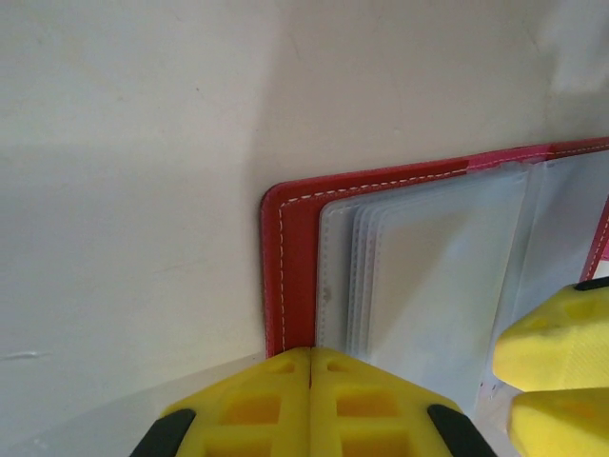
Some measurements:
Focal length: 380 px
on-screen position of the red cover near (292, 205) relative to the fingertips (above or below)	Above.
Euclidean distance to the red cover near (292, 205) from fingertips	0.04 m.
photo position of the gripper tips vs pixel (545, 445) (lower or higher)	Higher.
